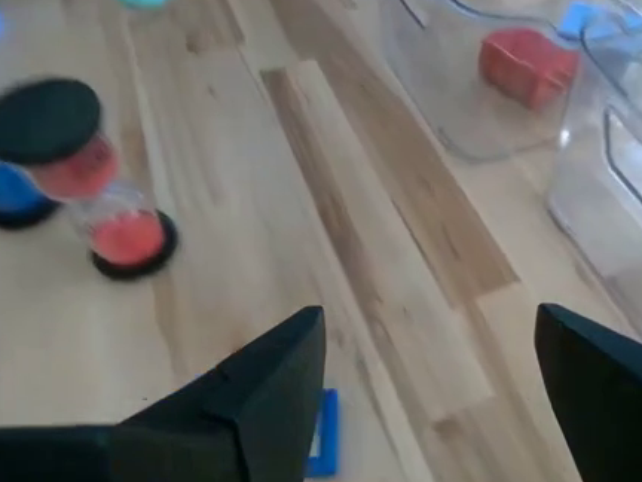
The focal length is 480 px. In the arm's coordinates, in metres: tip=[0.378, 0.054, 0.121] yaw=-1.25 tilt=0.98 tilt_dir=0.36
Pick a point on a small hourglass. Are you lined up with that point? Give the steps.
Small hourglass: at (39, 121)
Where the gripper would land if lowered vertically: (431, 448)
Error right in the picture ≈ -0.154 m
Error up in the picture ≈ 0.099 m
Picture right, in the arm's axes = (cos(yaw), sin(yaw)) = (cos(-1.25), sin(-1.25)) = (0.315, -0.949)
Picture up, in the arm's axes = (-sin(yaw), cos(yaw)) = (0.949, 0.315)
Move = error right * picture right + error up * picture up = -0.154 * (0.315, -0.949) + 0.099 * (0.949, 0.315) = (0.045, 0.177) m
New position = tip + move = (0.378, 0.054) + (0.045, 0.177) = (0.423, 0.231) m
Distance to move = sqrt(0.045^2 + 0.177^2) = 0.183 m
Lined up (within 0.02 m)? 0.183 >= 0.02, so no
